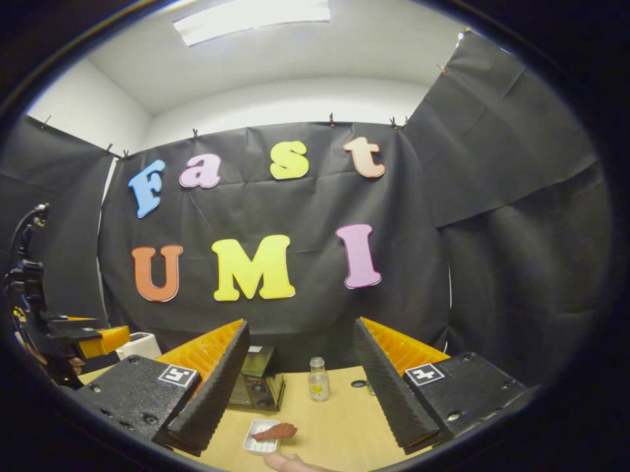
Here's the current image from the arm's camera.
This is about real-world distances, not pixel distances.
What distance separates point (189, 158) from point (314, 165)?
703 mm or so.
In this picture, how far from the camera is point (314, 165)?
I'd say 1013 mm.
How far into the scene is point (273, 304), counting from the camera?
821 mm or so.
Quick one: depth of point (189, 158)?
951 mm from the camera.
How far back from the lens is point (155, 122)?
Estimated at 1358 mm.
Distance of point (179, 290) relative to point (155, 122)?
~1974 mm
